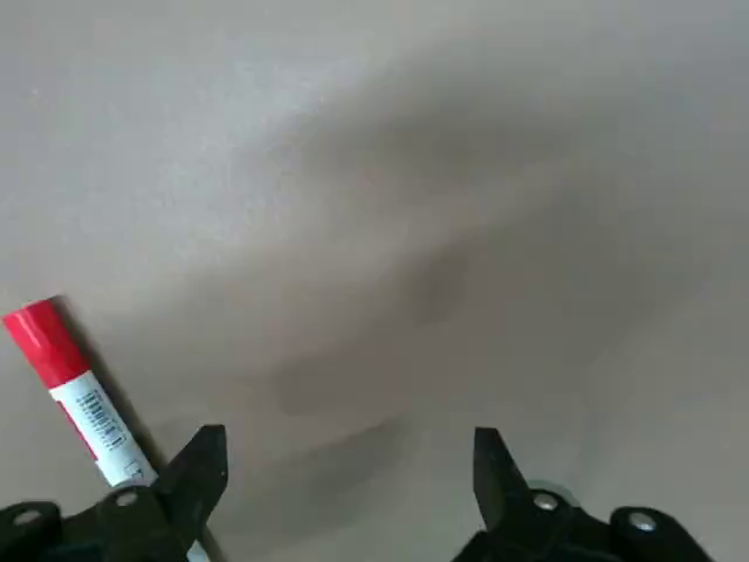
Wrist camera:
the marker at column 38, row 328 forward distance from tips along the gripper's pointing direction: 7 mm
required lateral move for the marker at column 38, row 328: left
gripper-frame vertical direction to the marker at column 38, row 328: up
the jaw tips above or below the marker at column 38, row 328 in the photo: below
